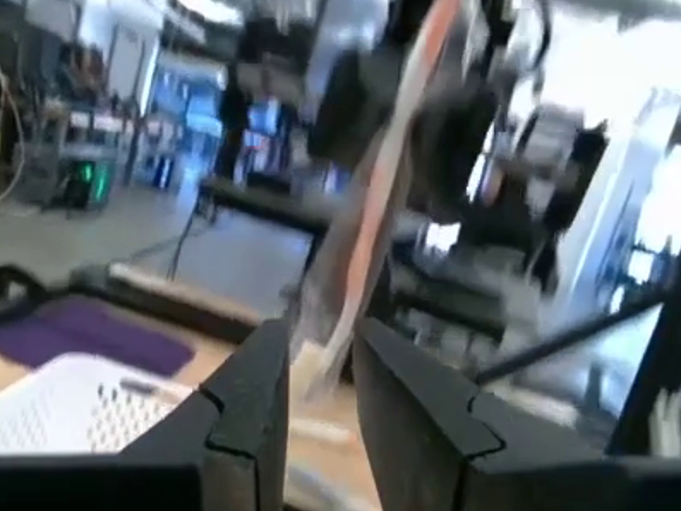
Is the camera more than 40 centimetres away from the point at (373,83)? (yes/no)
No.
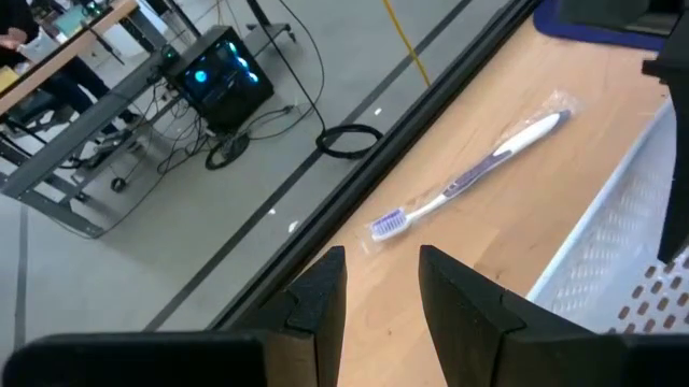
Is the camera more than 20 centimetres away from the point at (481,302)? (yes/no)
No.
